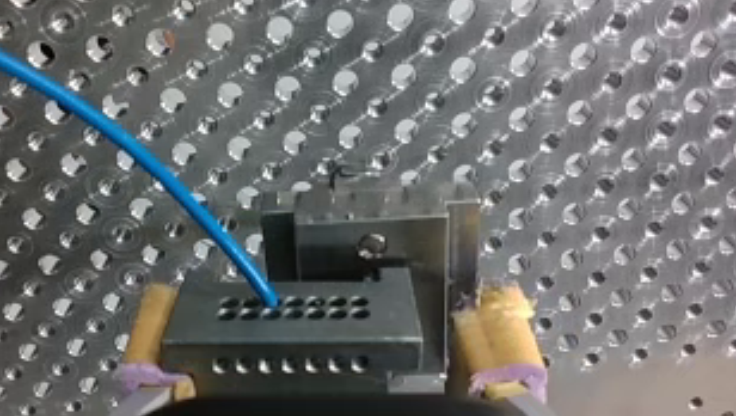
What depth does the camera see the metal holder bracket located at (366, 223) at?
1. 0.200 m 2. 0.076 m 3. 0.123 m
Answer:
3
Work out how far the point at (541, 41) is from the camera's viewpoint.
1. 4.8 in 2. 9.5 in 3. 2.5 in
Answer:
2
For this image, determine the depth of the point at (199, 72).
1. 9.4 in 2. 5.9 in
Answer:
1
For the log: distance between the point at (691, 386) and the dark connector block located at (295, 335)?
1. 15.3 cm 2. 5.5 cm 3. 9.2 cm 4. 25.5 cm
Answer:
4
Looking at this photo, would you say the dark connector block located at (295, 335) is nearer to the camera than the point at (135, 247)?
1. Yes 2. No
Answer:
1
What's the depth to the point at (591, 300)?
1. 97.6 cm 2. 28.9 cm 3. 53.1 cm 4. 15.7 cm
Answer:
2
